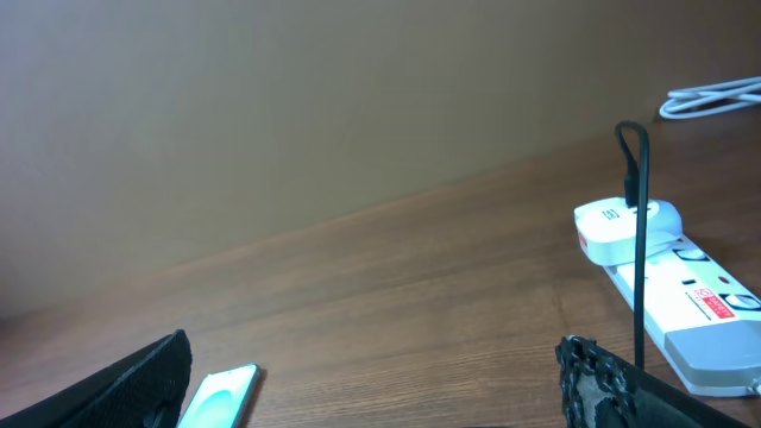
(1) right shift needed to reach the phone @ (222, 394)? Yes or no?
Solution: No
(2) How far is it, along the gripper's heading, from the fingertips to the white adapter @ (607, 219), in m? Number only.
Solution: 0.210
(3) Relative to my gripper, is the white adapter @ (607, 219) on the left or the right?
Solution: right
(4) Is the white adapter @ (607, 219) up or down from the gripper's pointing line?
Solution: down
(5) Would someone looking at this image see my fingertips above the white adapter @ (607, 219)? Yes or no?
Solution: No
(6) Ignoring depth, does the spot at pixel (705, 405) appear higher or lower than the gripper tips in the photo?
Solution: Lower
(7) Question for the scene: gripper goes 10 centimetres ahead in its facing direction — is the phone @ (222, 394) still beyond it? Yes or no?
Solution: Yes
